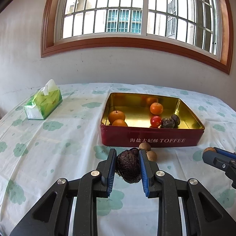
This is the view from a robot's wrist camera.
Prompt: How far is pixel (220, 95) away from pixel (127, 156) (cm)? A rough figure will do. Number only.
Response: 106

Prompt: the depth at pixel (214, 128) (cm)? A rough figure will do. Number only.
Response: 27

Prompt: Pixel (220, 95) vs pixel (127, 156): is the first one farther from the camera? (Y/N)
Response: Y.

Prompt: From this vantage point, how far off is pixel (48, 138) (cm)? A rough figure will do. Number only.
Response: 24

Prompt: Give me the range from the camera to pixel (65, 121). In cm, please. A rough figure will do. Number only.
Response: 29

